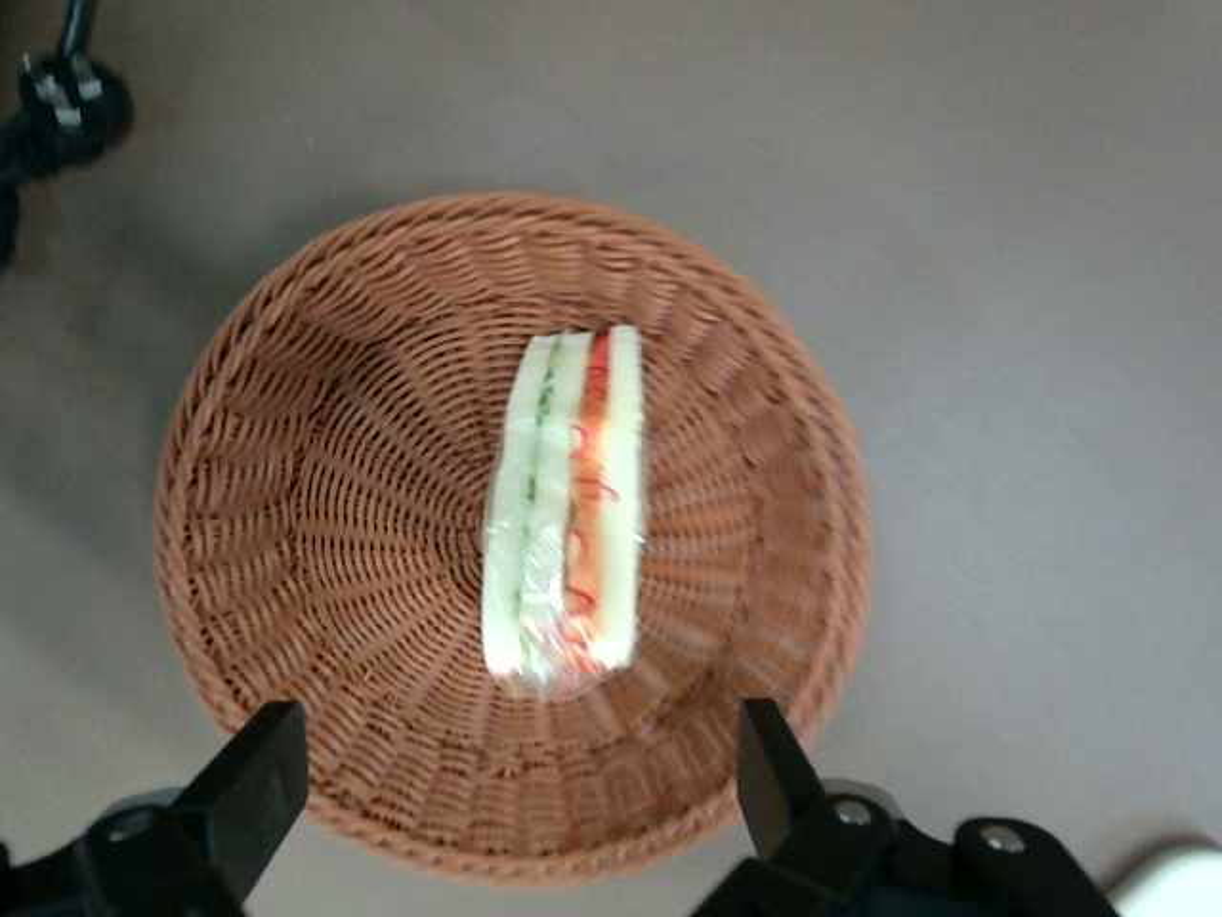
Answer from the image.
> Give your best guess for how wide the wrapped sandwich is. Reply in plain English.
Just about 53 mm.
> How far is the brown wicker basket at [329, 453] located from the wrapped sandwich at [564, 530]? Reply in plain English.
Roughly 147 mm.
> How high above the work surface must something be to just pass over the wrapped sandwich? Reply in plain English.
It reaches 132 mm.
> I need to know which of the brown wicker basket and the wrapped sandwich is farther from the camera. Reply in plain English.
The brown wicker basket is the more distant one.
